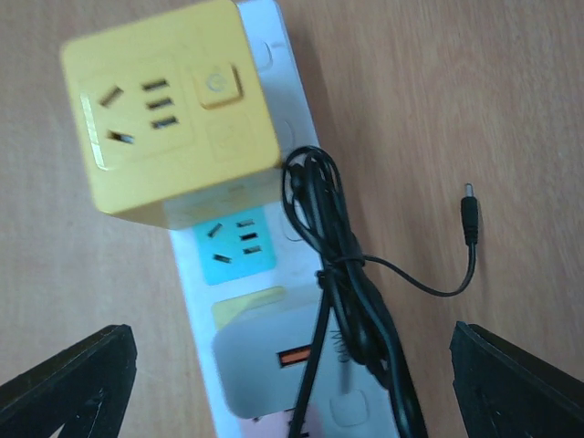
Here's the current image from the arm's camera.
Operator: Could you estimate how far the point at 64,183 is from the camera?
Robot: 19.9 cm.
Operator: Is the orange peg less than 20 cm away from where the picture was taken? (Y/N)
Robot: Not visible.
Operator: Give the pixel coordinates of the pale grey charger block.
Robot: 260,365
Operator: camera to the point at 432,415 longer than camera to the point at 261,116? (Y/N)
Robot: Y.
